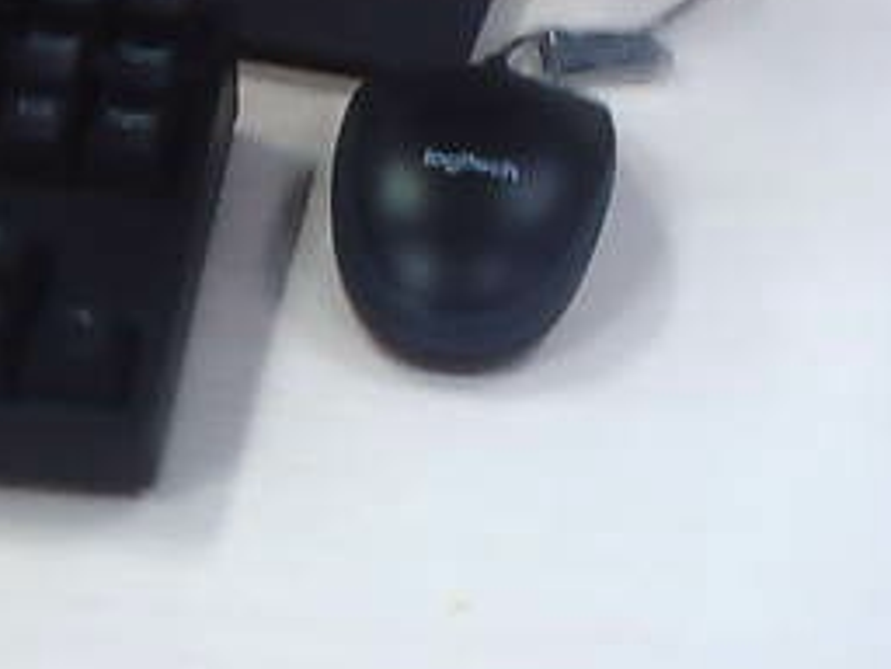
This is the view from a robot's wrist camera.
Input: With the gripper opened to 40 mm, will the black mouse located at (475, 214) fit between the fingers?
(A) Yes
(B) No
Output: (B)
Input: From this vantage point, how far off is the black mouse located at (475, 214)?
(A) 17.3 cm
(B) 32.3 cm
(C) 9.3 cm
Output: (B)
